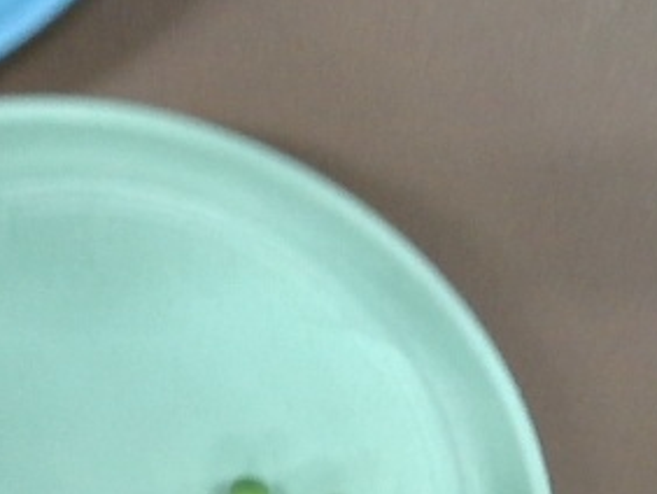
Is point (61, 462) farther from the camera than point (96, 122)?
Yep.

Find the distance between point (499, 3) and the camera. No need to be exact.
Approximately 186mm.

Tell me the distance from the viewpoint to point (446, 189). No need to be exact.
Approximately 192mm.

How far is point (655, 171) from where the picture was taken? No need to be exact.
Approximately 192mm.

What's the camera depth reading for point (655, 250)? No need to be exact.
Approximately 195mm.

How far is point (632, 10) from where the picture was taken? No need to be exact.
Approximately 187mm.

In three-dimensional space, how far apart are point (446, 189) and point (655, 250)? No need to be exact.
Approximately 46mm.

